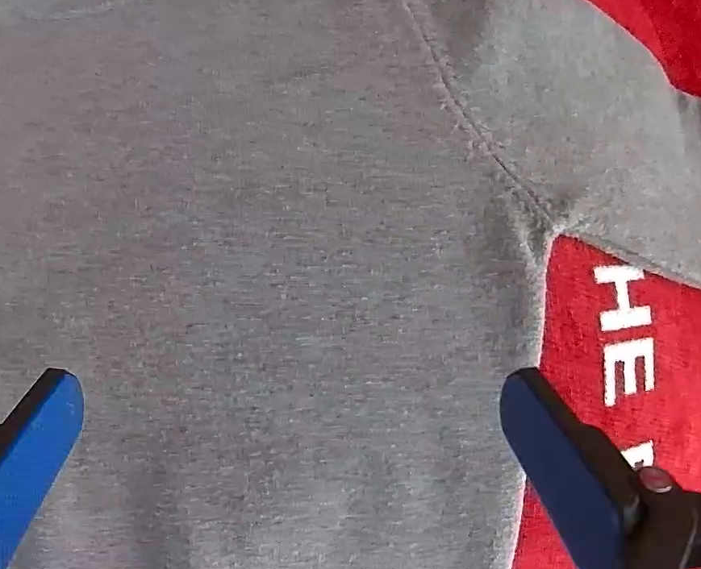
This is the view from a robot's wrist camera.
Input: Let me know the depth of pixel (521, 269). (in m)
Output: 0.192 m
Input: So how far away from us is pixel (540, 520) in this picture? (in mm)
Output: 182 mm
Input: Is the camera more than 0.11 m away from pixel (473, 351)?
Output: Yes
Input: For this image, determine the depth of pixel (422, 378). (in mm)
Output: 183 mm
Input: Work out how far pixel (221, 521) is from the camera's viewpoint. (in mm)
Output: 168 mm
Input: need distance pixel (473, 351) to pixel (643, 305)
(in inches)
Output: 3.8 in
